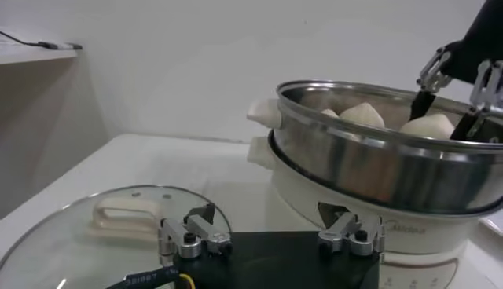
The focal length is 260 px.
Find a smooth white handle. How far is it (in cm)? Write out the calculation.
Position in the image: (264, 114)
Edges: (247, 113), (280, 113)
Size in the image = 280 − 247 = 33 px
Physical size ≈ 4.1 cm
Distance from the camera = focal length × physical size ÷ size in the image = 260 × 4.1 ÷ 33 = 32.3 cm
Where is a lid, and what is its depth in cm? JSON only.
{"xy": [91, 244], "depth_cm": 35.4}
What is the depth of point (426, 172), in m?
0.222
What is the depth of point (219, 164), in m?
0.598
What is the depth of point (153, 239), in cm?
34.2
